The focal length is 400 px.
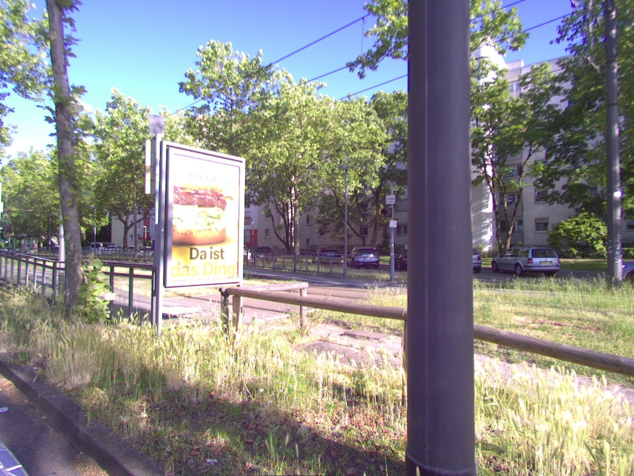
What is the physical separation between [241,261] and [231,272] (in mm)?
256

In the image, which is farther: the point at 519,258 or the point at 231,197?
the point at 519,258

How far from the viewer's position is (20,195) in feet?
149

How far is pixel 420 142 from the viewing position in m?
2.05

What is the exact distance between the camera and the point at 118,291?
598 centimetres

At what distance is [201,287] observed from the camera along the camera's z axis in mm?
5671

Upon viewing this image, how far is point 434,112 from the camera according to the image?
200cm

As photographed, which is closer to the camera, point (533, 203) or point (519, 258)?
point (519, 258)

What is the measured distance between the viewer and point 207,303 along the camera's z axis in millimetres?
9477

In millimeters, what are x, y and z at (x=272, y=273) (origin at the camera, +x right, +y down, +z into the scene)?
(-2085, 1590, 17968)

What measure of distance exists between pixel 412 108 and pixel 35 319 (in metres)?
7.67

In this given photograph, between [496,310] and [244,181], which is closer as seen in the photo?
[244,181]

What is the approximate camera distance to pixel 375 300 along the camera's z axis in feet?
30.6

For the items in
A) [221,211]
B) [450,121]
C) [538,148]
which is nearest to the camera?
[450,121]

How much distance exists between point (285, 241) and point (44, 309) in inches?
1713

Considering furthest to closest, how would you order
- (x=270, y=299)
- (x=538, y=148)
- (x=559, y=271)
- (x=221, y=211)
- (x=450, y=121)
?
(x=538, y=148)
(x=559, y=271)
(x=270, y=299)
(x=221, y=211)
(x=450, y=121)

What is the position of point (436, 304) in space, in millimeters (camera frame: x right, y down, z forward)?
(2584, 1409, 8745)

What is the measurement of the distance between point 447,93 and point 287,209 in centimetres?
4389

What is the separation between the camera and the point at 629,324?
6442 millimetres

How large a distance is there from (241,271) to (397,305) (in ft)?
13.7

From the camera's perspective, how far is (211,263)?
5.76 m

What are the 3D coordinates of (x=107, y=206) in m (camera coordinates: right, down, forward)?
(-28.35, -4.12, 51.94)

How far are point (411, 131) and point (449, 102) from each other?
231 mm
